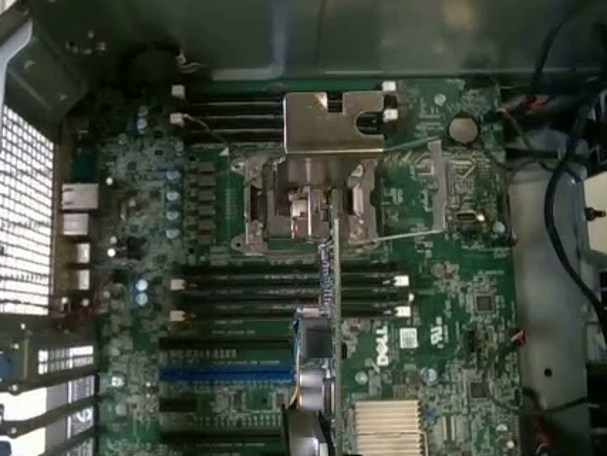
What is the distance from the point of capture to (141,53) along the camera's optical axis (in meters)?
0.358

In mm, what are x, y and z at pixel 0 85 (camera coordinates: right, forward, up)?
(-144, 260, 68)

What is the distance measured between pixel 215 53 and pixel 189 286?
157 mm

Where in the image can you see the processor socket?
(333, 193)

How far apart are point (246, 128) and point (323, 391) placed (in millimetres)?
293

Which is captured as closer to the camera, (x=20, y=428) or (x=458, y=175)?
(x=20, y=428)

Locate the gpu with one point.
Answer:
(327, 320)

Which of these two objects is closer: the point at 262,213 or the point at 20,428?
the point at 20,428

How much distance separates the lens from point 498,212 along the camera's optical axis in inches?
15.65

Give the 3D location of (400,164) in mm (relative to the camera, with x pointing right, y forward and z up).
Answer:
(68, 403, 45)

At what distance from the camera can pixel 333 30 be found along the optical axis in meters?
0.350

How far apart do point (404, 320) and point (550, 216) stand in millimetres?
113

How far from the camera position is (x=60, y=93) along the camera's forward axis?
32.4 cm

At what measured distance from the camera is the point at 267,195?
0.391 meters

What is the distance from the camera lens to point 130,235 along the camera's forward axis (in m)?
0.384

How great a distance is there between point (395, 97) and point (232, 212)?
139 mm

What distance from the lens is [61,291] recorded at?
0.347 metres

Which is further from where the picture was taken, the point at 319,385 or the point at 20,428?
the point at 20,428

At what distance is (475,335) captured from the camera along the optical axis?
38.0cm
